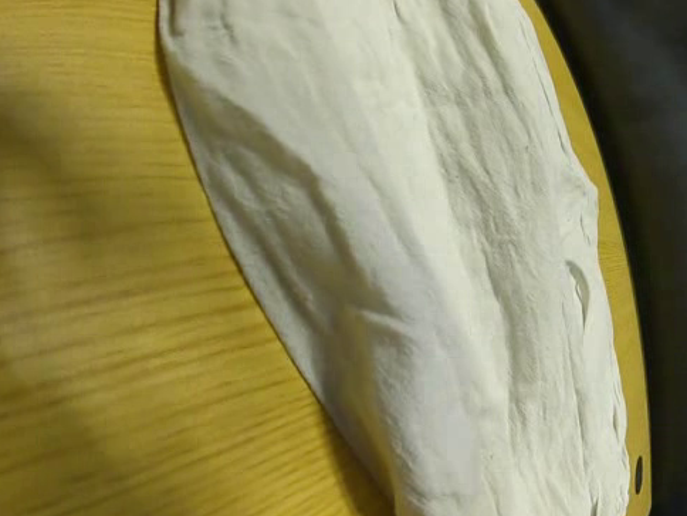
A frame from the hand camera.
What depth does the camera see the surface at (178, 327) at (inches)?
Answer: Around 3.5 inches.
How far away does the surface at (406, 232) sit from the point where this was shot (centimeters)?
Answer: Around 13.0 centimeters.
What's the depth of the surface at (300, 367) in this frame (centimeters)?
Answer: Around 10.9 centimeters.
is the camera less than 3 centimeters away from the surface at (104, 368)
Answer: No.
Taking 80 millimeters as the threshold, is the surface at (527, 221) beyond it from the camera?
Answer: Yes.
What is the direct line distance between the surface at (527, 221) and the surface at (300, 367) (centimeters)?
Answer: Around 12.2 centimeters.
